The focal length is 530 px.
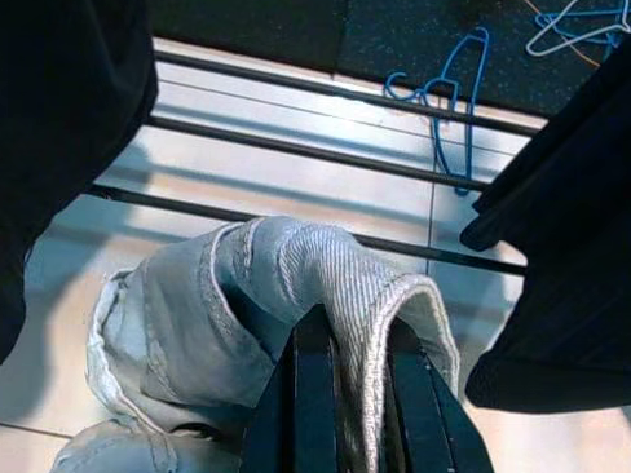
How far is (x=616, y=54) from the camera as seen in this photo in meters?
0.39

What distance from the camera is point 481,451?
0.235 feet

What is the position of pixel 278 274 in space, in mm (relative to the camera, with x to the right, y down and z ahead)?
(-8, 8, 110)

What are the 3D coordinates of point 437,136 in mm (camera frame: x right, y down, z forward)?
(196, -161, 855)

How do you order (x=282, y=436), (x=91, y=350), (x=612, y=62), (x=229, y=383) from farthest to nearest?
(x=612, y=62)
(x=91, y=350)
(x=229, y=383)
(x=282, y=436)

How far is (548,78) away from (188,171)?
0.63 m

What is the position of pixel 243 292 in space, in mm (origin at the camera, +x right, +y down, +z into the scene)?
(-17, 13, 125)

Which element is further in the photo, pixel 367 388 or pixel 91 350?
pixel 91 350

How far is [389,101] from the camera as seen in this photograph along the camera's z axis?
0.73 meters

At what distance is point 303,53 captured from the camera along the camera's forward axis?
0.88 m

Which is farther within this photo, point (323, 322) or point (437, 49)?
point (437, 49)

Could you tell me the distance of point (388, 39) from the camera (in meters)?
0.91

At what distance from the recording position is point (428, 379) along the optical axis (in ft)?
0.26

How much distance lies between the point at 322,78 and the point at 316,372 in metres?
0.85

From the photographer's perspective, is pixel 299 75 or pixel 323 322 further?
pixel 299 75

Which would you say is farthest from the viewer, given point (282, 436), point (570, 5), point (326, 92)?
point (570, 5)

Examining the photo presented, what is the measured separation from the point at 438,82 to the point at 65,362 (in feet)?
2.34

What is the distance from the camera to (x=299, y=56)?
879 mm

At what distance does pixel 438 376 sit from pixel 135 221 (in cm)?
71.4

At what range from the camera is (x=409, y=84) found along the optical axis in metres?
0.88

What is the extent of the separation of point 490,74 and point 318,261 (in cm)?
90.5

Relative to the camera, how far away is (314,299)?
0.10 m

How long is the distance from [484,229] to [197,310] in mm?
468
